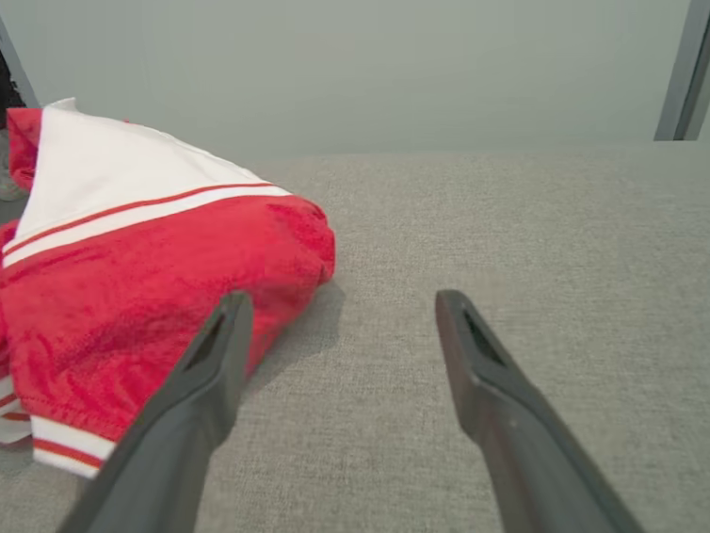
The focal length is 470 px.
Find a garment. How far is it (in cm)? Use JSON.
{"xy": [155, 229], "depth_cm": 20.3}
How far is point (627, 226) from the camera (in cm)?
28.0
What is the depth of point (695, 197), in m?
0.301
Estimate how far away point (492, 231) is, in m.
0.294
